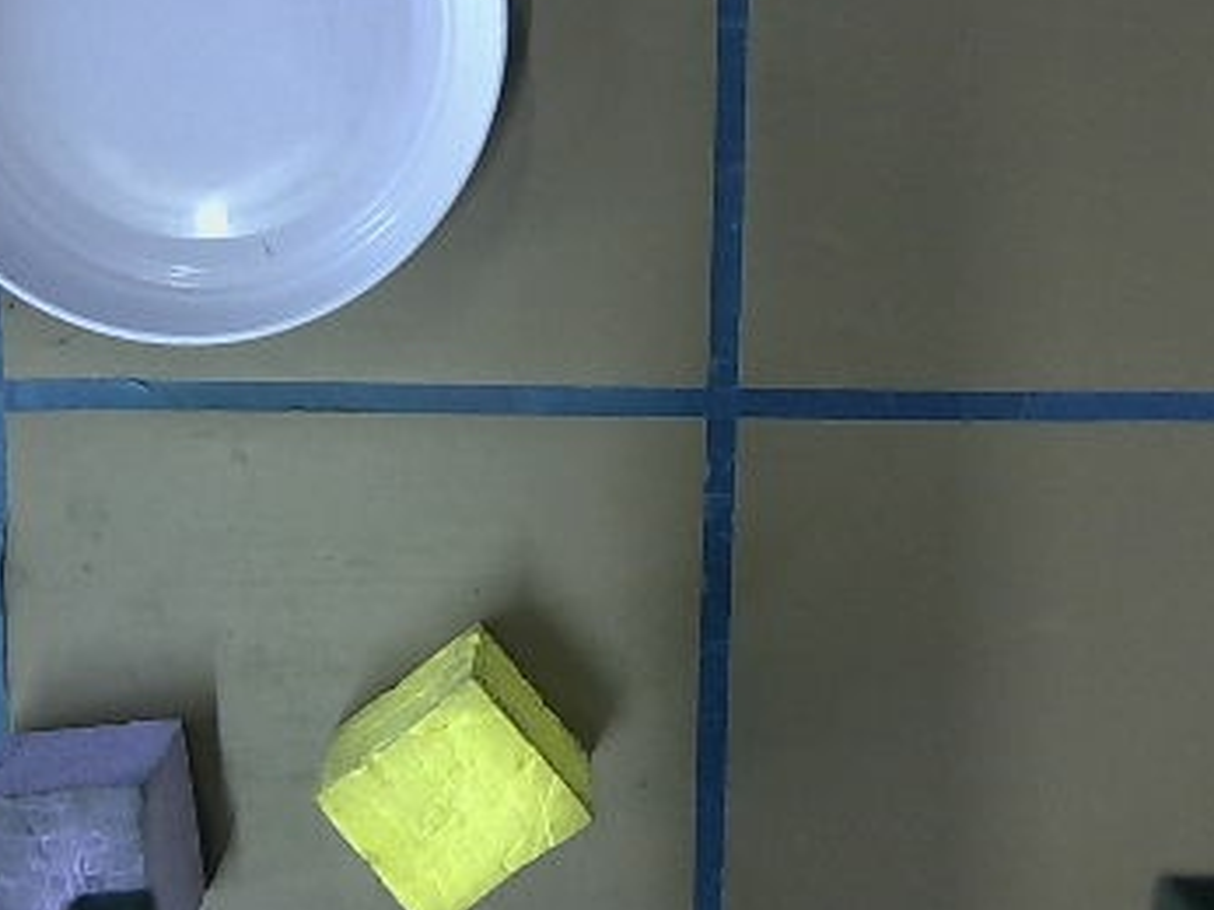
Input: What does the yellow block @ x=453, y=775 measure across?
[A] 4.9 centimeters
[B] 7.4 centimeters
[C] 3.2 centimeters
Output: B
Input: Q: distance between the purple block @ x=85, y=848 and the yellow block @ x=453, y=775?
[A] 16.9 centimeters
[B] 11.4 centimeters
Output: B
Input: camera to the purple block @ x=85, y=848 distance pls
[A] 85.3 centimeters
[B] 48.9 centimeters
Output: B
